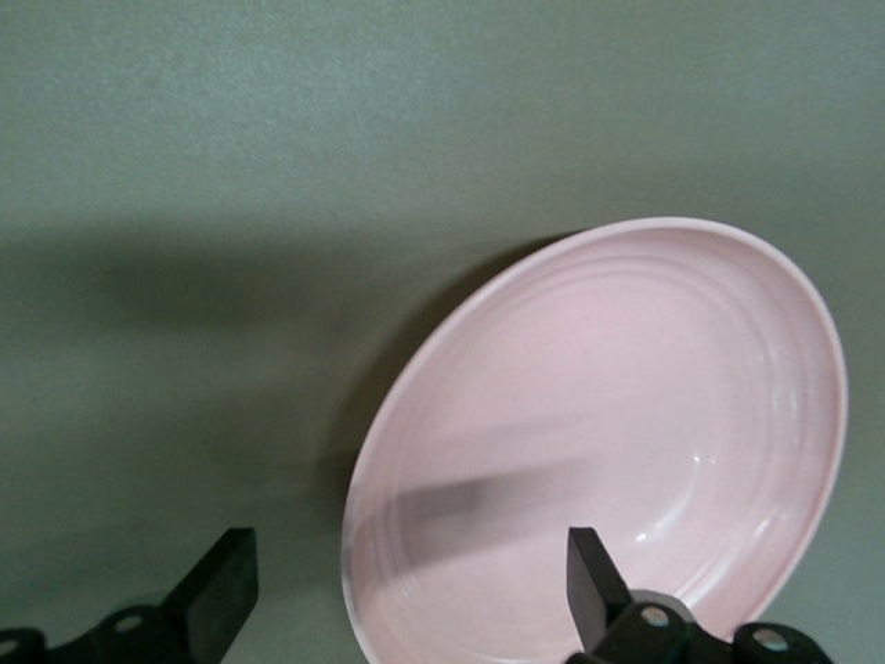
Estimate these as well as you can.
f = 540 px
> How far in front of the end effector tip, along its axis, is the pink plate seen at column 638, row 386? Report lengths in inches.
1.5 inches
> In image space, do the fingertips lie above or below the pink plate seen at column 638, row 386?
Below
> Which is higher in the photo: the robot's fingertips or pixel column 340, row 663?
The robot's fingertips
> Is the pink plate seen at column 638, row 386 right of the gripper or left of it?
Right
